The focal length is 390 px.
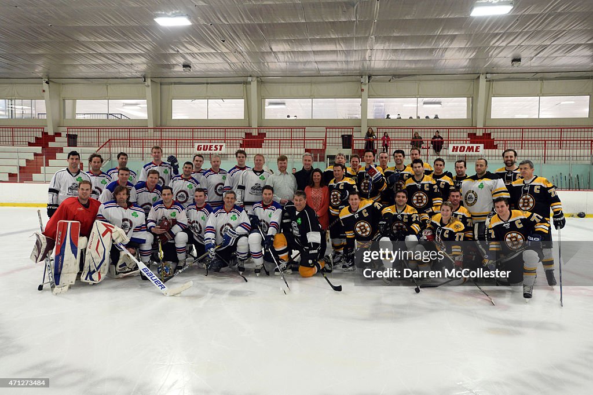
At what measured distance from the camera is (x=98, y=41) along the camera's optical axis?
1151 centimetres

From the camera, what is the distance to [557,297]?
3828 millimetres

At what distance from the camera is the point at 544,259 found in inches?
159

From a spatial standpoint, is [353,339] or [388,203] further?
[388,203]

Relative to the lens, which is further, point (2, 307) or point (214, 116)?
point (214, 116)

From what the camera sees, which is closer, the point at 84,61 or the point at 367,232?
the point at 367,232

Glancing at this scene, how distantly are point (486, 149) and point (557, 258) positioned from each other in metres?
8.73

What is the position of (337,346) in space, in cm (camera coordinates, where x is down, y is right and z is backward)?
(106, 29, -275)

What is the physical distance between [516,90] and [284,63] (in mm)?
9650

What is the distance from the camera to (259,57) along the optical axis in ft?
43.3

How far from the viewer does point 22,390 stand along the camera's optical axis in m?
2.17

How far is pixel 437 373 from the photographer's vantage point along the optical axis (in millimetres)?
2391

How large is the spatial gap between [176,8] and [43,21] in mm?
3840

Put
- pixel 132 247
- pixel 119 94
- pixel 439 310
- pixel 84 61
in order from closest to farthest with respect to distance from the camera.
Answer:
pixel 439 310
pixel 132 247
pixel 84 61
pixel 119 94

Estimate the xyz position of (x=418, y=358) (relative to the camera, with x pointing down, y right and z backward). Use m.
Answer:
(1.07, 0.82, -2.57)

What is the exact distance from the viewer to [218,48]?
12.2 metres

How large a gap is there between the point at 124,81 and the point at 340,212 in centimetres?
1535

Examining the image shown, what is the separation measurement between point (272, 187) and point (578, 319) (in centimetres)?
336

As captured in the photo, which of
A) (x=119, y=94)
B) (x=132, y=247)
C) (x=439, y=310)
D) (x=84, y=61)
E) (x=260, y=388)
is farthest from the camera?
(x=119, y=94)

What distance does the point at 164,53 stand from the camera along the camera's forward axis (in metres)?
12.8

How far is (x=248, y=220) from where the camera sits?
4711 mm

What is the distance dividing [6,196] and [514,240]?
13.7 metres

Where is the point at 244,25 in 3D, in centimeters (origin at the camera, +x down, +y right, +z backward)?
(-453, -137, -1017)
